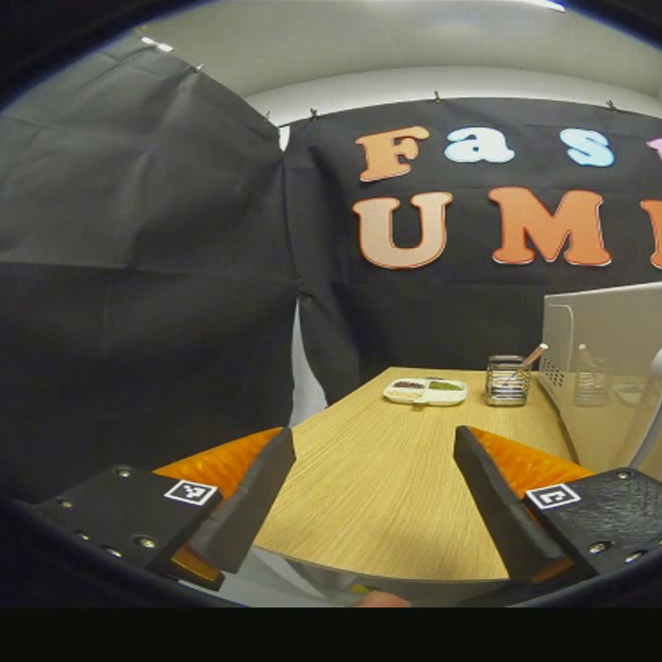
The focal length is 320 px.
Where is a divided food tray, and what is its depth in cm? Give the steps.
Pixel: (425, 391)
Endpoints: (384, 389), (466, 393)
Apparent size = √((466 − 384)² + (393 − 389)²) = 82 px
Real size ≈ 16.7 cm
Distance from the camera = focal length × real size / apparent size = 320 × 16.7 / 82 = 65.2 cm
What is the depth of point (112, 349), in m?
0.502
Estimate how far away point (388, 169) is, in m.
1.026
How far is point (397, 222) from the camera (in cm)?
100.8
